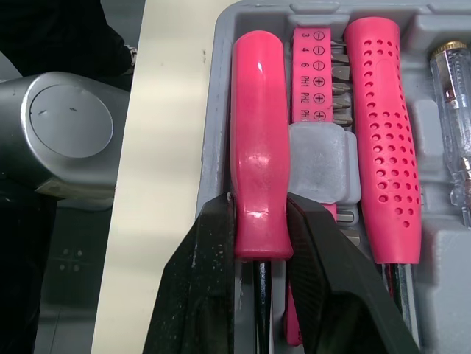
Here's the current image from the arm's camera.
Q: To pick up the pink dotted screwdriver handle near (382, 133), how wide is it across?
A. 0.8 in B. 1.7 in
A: A.
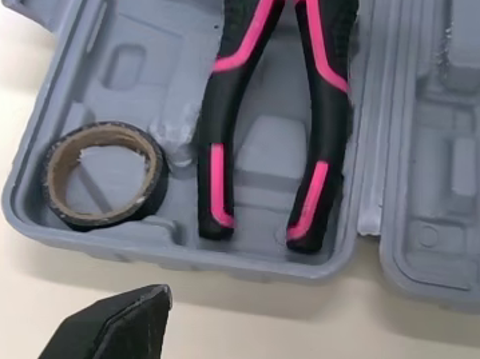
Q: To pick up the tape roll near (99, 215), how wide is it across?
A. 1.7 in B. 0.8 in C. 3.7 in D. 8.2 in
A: A.
